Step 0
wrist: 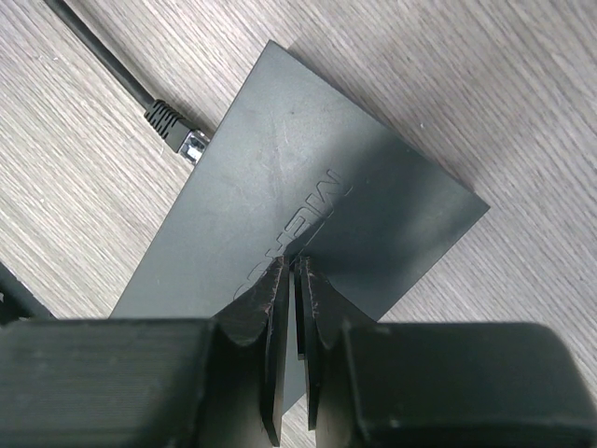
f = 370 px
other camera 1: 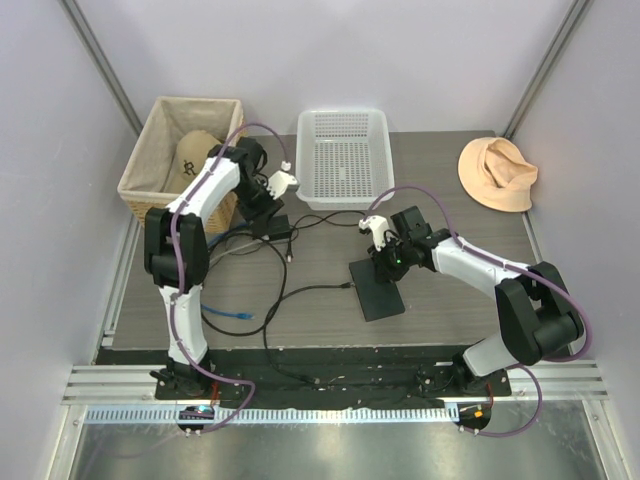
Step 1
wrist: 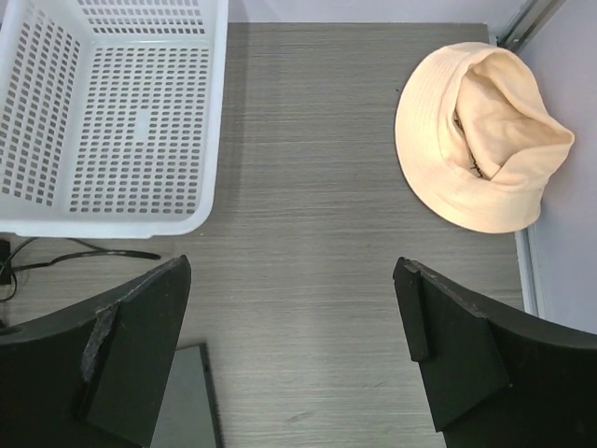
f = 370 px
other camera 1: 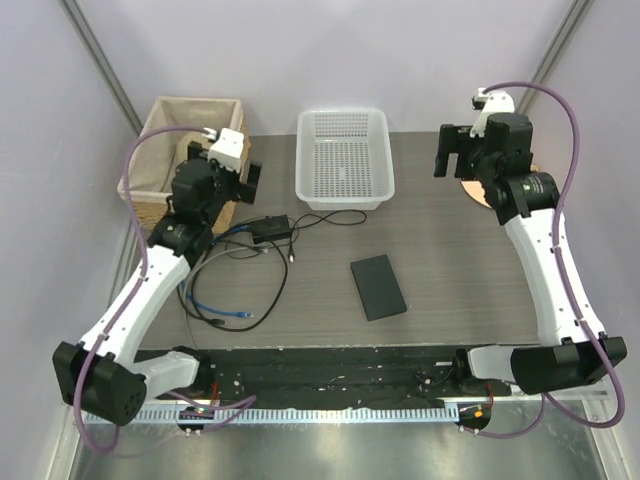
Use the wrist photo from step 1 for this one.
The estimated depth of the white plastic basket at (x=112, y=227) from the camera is 37.6 cm.
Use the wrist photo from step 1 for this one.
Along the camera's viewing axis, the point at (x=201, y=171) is 49.3 cm out.
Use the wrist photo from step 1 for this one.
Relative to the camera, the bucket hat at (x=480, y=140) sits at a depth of 47.9 cm.
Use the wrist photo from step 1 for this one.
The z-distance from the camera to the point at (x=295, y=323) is 45.5 cm.
